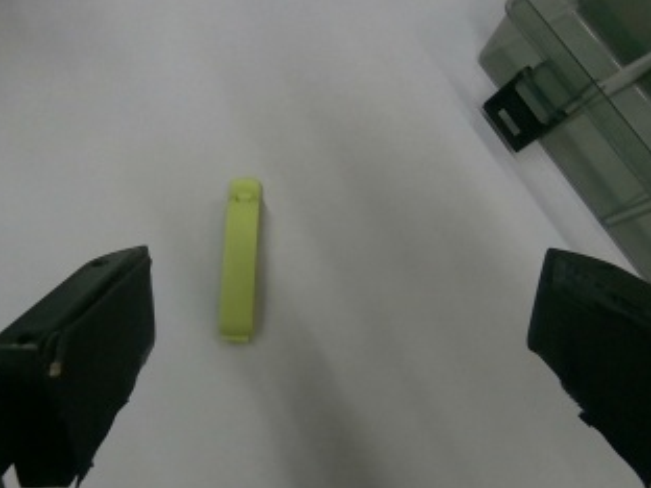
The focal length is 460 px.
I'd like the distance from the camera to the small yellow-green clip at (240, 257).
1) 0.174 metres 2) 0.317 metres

1)

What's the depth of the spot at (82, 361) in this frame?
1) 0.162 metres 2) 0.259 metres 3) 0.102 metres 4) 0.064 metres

4)

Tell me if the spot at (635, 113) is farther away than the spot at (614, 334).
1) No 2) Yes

2)

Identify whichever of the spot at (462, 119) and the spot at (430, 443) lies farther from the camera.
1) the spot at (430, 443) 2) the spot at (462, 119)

2)

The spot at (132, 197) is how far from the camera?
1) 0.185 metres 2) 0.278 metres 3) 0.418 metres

1)

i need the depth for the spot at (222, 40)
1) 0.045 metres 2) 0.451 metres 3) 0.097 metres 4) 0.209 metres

4)

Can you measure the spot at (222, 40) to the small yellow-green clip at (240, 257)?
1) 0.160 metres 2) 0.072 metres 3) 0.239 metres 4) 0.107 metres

4)

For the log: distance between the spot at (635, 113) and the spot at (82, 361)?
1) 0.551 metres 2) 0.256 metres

2)

